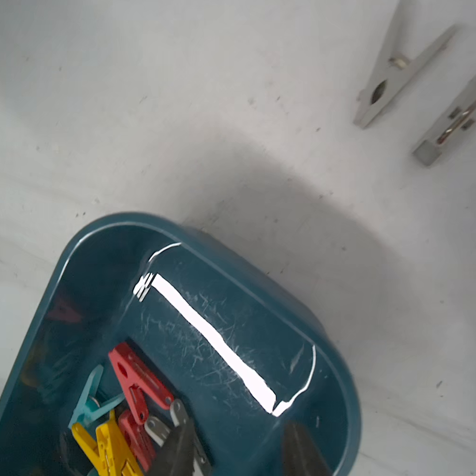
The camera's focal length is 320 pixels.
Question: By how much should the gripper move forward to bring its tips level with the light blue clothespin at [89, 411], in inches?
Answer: 4.1 in.

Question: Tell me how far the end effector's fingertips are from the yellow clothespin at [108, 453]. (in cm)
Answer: 17.6 cm.

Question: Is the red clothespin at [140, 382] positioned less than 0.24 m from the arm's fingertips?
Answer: Yes.

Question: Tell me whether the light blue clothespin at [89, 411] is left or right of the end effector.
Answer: Left.

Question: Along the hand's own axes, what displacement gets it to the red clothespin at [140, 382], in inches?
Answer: Left 2.8 in; down 3.2 in; forward 4.0 in.

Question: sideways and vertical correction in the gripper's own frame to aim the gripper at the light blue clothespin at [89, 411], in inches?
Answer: Left 4.5 in; down 4.5 in.

